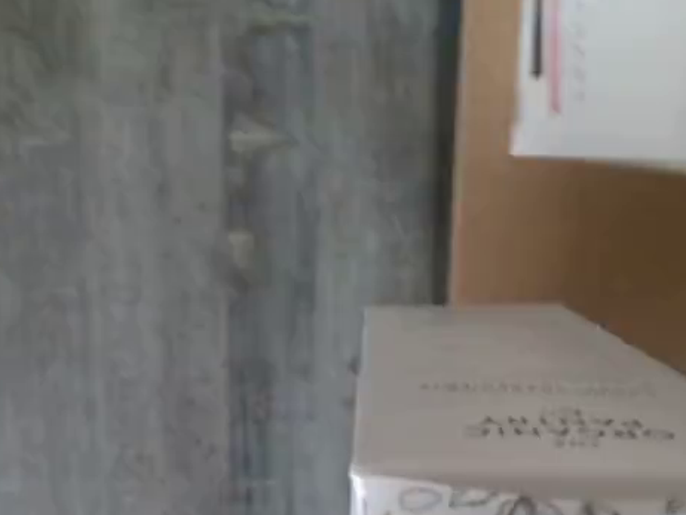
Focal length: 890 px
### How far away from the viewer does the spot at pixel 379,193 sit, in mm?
406 millimeters

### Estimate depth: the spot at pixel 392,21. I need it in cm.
39.7 centimeters

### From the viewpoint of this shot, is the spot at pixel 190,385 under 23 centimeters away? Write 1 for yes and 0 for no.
0

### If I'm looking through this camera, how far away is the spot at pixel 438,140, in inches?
15.9 inches

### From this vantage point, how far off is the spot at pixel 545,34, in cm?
28.5 centimeters

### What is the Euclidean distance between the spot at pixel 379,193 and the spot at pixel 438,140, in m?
0.036 meters

